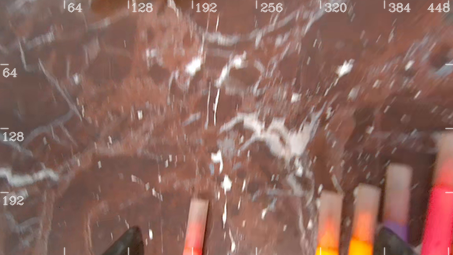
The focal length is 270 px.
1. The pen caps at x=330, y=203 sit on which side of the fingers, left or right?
right
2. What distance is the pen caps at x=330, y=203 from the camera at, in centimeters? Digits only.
20.2
